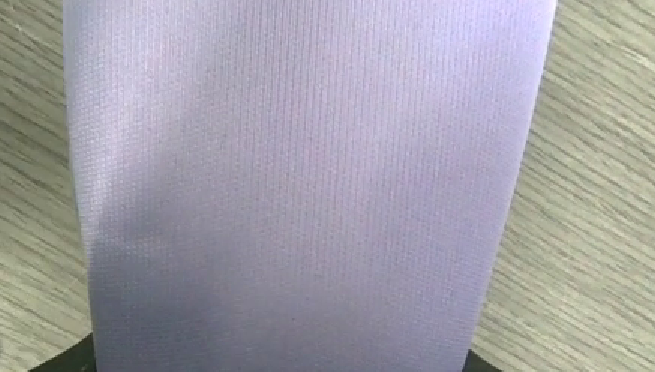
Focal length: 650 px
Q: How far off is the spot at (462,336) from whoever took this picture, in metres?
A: 0.09 metres
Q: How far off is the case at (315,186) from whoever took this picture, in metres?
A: 0.08 metres
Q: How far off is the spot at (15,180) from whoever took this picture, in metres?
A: 0.15 metres
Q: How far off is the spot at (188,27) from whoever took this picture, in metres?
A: 0.07 metres
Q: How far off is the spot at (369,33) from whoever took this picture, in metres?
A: 0.08 metres
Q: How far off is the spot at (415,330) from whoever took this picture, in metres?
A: 0.08 metres
